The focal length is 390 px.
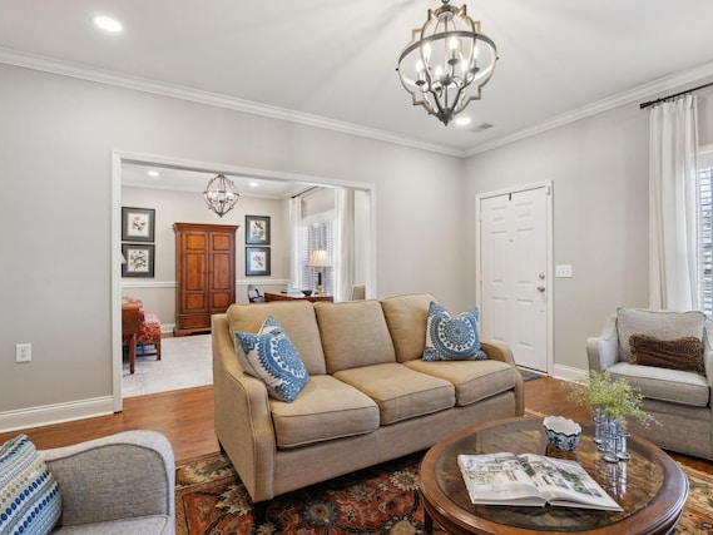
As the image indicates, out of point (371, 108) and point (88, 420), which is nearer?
point (88, 420)

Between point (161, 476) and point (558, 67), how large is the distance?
3549mm

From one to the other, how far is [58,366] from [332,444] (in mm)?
2388

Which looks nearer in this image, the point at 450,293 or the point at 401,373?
the point at 401,373

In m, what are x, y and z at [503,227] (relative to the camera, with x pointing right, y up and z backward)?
(1.73, 0.47, -4.58)

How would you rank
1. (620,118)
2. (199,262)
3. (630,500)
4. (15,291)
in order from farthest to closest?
1. (199,262)
2. (620,118)
3. (15,291)
4. (630,500)

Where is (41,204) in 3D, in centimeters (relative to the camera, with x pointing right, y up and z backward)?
(-233, 46, -285)

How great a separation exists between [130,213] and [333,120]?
4.66 meters

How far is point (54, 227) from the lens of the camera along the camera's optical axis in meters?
2.89

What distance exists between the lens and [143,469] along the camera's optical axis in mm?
1094

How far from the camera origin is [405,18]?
2.40 meters

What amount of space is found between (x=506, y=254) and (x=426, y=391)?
2872 millimetres

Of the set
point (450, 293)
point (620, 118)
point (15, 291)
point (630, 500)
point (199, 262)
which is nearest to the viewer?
point (630, 500)

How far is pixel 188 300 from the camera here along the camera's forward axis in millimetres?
6735

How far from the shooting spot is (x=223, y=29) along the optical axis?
8.21 ft

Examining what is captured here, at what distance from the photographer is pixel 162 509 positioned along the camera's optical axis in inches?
43.8

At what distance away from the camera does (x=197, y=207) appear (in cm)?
731

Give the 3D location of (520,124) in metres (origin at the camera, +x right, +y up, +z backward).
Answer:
(1.76, 1.53, -4.15)

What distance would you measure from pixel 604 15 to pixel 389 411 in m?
2.69

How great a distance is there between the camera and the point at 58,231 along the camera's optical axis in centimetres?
290

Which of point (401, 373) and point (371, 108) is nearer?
point (401, 373)

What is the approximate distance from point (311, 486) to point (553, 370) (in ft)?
9.97

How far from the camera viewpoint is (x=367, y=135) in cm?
431
